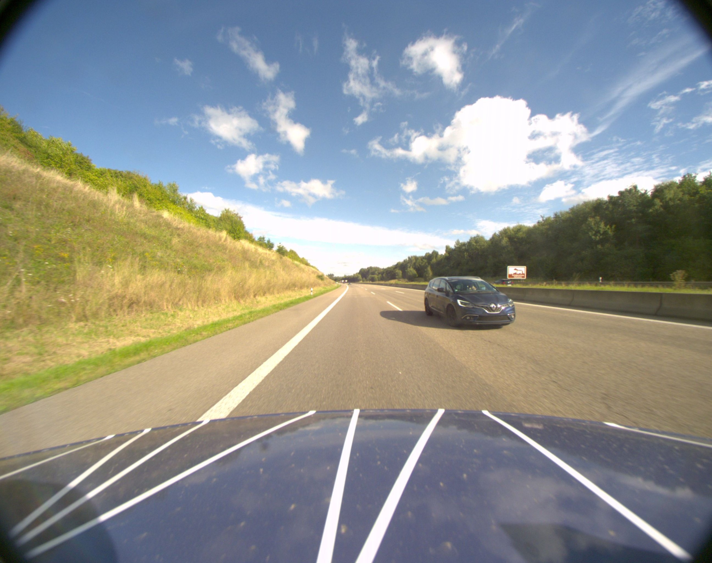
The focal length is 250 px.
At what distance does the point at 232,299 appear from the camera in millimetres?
16515

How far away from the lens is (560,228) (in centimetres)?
5809

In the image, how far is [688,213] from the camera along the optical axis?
37.5m

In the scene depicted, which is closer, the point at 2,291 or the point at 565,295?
the point at 2,291

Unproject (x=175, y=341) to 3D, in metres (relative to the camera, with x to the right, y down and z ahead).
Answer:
(-5.27, 1.67, 7.26)

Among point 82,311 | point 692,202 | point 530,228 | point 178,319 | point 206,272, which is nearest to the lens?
point 82,311

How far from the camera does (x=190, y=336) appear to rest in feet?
27.0

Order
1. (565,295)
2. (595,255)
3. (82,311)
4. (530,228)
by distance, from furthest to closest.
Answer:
(530,228) → (595,255) → (565,295) → (82,311)

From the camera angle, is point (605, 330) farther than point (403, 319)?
No

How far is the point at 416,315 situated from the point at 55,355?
1163cm

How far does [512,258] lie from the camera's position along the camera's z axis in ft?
239

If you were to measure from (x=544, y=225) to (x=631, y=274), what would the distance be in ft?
116

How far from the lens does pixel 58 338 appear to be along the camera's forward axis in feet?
22.0

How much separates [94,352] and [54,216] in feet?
36.3

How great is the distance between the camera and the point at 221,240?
32.3 metres

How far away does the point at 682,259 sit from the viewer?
107 ft

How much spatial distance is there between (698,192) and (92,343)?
75219 millimetres

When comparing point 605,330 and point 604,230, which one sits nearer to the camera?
point 605,330

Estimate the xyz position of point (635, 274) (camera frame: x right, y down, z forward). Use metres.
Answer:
(42.96, -1.49, 38.67)

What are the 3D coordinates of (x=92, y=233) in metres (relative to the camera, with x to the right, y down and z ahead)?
(-14.09, -2.69, 13.31)

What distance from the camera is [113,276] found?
1057 centimetres

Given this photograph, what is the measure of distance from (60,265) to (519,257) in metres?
88.2

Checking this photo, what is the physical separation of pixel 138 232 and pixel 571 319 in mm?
24199
